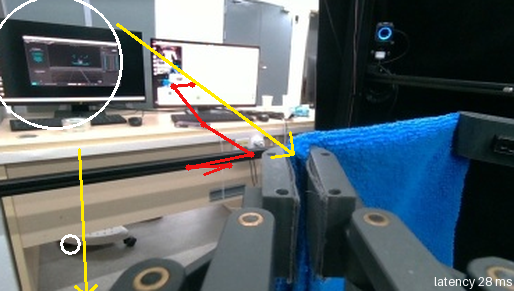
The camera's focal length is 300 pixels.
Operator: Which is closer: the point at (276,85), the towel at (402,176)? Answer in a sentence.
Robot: Looking at the point at (276,85) and the towel at (402,176), the camera sits closer to the towel at (402,176).
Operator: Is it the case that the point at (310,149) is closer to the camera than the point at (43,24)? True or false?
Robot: True
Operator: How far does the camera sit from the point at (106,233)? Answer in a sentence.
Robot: The estimated depth of the point at (106,233) from the camera is 1.64 m.
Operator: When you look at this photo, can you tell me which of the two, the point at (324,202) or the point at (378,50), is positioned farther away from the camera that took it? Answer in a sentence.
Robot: Of the point at (324,202) and the point at (378,50), the more remote from the camera is the point at (378,50).
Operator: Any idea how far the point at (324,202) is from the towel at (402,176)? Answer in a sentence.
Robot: Taking depth into account, the point at (324,202) and the towel at (402,176) are 0.10 m apart.
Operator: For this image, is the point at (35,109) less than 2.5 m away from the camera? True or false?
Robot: True
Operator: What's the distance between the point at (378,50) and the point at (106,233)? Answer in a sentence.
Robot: The point at (378,50) and the point at (106,233) are 1.67 m apart.
